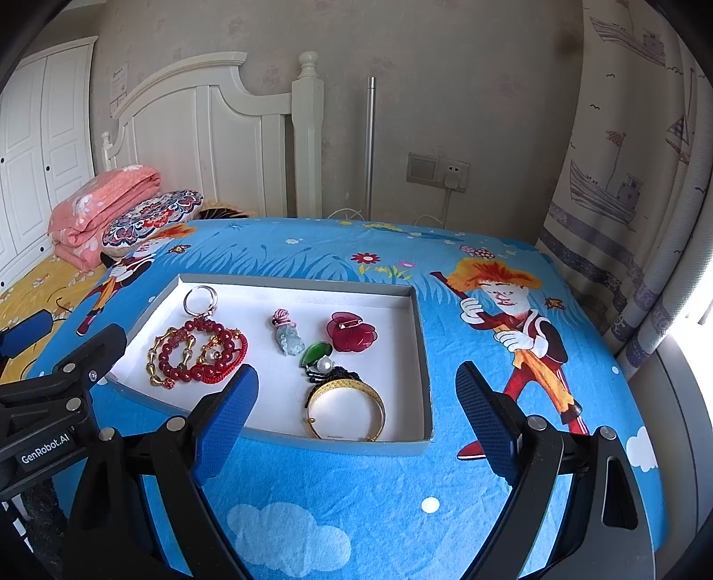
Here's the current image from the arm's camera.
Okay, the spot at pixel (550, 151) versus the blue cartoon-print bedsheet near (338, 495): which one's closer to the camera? the blue cartoon-print bedsheet near (338, 495)
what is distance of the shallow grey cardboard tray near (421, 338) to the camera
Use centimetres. approx. 23.0 cm
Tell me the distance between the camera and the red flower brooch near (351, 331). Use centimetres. approx. 24.1 cm
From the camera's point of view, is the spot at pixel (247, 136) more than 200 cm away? no
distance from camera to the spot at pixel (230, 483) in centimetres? approx. 14.6 cm
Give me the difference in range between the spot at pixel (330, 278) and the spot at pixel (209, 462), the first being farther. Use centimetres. approx. 28.9 cm
